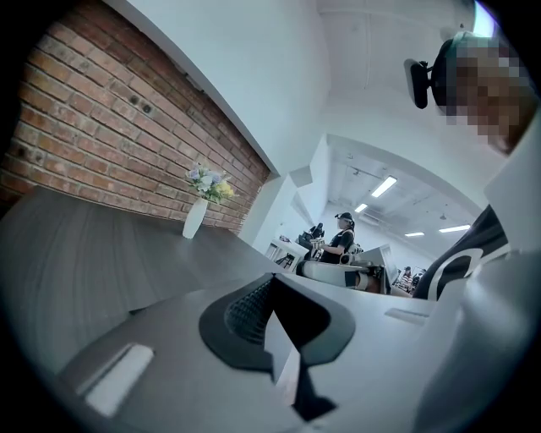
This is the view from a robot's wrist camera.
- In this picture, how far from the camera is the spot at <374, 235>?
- 171.1 in
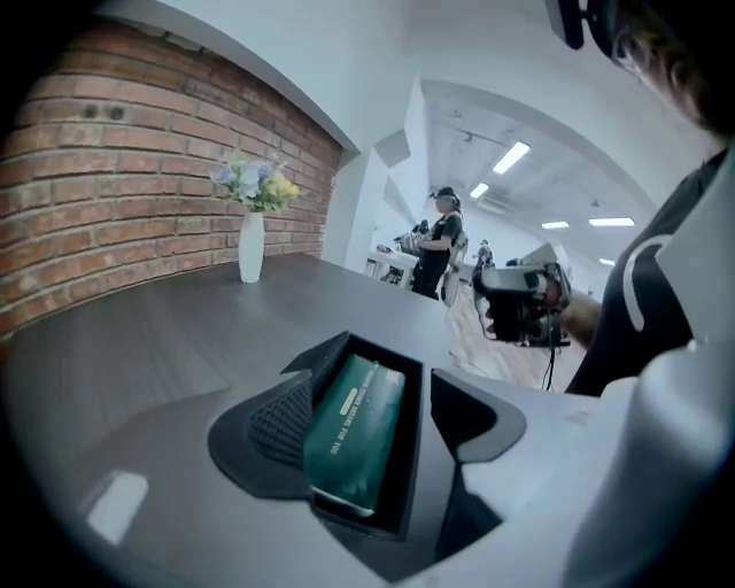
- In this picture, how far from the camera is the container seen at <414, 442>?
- 5.0 in
